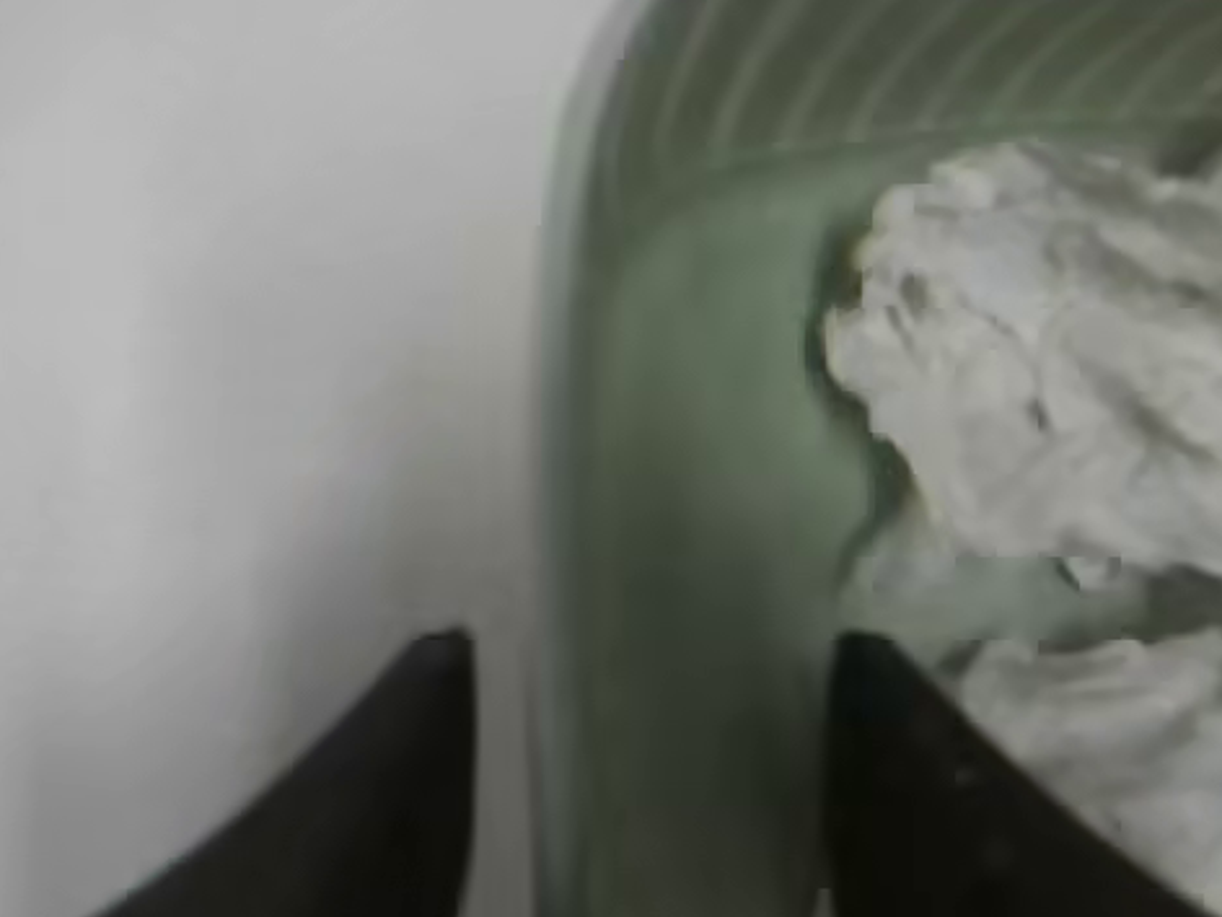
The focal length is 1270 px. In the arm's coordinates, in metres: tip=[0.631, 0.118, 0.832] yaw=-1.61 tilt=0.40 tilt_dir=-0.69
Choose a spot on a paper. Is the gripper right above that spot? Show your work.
Paper: pixel (1117, 407)
Going straight down, the gripper lands at: (551, 612)
Gap right in the image ≈ 0.063 m
Gap up in the image ≈ 0.028 m
Image right, in the arm's axes = (cos(yaw), sin(yaw)) = (cos(-1.61), sin(-1.61)) = (-0.039, -0.999)
Image up, in the arm's axes = (-sin(yaw), cos(yaw)) = (0.999, -0.039)
Move = gap right × image right + gap up × image up = 0.063 × (-0.039, -0.999) + 0.028 × (0.999, -0.039) = (0.026, -0.064) m
Target = tip + move = (0.631, 0.118) + (0.026, -0.064) = (0.657, 0.054) m
Length of the move = √(0.026² + (-0.064)²) = 0.069 m
Lined up (within 0.02 m)? 0.069 ≥ 0.02, so no
